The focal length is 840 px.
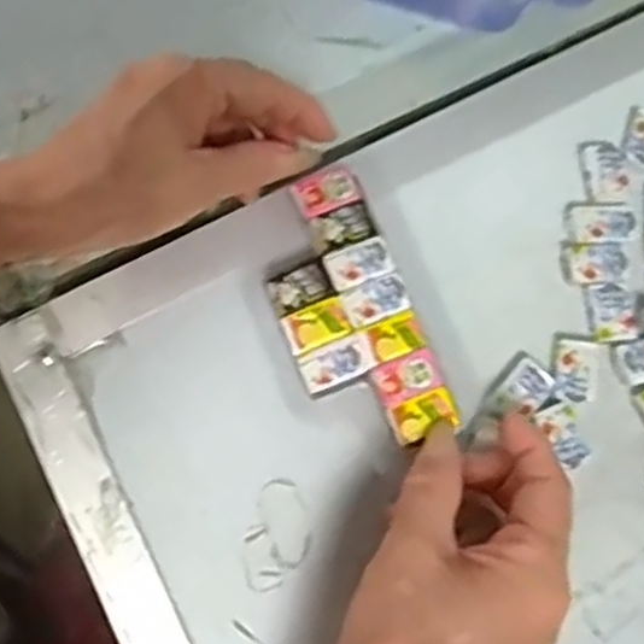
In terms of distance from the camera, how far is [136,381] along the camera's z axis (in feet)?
1.158

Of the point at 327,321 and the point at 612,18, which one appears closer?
the point at 327,321

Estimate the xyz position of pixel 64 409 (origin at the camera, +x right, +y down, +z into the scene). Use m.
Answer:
(-0.107, 0.037, 0.346)

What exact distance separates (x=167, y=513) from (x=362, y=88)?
0.680 feet

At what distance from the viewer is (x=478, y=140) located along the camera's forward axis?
1.267 ft

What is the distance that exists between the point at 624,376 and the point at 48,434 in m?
0.241

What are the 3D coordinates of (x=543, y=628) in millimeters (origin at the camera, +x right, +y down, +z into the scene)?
(70, 98, 285)

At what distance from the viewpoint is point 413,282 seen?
1.214ft

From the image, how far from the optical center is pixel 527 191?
0.384 m

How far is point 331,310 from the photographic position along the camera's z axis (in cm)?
34.7

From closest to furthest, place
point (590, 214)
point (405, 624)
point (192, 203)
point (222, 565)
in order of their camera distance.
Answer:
point (405, 624)
point (192, 203)
point (222, 565)
point (590, 214)

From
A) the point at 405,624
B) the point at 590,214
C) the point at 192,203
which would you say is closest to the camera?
the point at 405,624

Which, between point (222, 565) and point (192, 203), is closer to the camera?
point (192, 203)

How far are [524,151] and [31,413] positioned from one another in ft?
0.802

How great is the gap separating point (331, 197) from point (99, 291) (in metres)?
0.108

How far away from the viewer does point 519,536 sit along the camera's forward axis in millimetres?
297

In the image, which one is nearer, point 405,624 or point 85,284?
point 405,624

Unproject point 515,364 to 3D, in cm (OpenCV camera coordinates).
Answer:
(8.1, 1.8, 36.4)

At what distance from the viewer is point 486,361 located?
0.366 meters

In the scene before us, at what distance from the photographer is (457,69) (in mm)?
394

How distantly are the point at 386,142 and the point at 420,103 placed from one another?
0.088 ft

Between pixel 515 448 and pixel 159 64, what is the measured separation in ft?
0.643

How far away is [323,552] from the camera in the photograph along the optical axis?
0.350 m
